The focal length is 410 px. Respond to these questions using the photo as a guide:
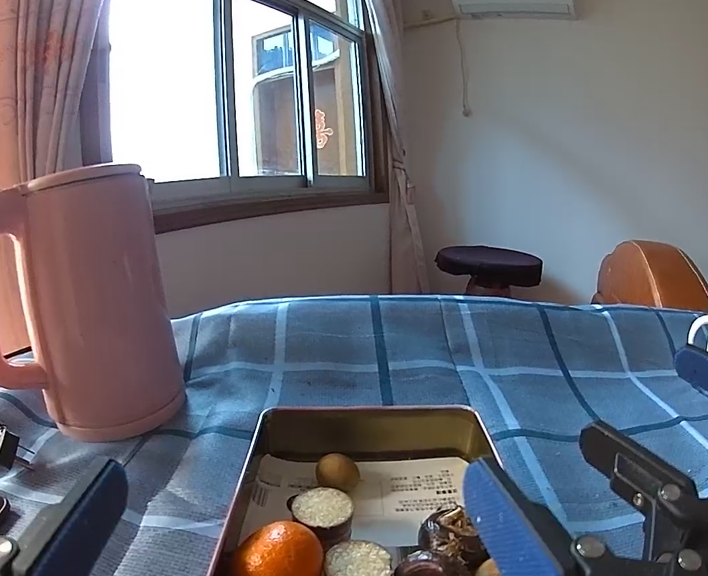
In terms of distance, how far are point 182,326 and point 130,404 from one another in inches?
6.34

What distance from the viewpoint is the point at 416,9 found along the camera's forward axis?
229.7cm

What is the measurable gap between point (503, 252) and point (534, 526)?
2.34 m

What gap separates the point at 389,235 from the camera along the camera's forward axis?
2514 mm

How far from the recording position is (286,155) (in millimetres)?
1789

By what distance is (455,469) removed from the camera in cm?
26.4

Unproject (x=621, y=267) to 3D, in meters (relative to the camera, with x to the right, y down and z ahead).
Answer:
(1.165, -0.127, 1.498)

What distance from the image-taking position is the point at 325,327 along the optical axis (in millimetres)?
435

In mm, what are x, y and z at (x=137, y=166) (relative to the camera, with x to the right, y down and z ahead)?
(-176, -108, 299)

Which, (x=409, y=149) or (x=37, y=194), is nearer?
(x=37, y=194)

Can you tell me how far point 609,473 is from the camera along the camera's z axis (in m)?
0.12

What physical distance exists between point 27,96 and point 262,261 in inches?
41.47

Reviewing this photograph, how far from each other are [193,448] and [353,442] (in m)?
0.12

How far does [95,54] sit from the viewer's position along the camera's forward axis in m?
0.83

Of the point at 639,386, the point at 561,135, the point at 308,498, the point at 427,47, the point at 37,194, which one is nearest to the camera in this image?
the point at 308,498

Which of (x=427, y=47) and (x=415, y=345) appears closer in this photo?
(x=415, y=345)

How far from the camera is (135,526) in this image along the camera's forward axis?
0.19m

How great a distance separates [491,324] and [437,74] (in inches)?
96.99

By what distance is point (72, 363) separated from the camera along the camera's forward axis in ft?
0.88

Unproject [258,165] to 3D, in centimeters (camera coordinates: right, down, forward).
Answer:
(-38.4, -52.1, 163.1)

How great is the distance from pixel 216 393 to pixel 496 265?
6.164ft

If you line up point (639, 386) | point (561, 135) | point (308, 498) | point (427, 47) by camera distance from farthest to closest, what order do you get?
point (427, 47) → point (561, 135) → point (639, 386) → point (308, 498)

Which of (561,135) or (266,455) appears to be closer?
(266,455)
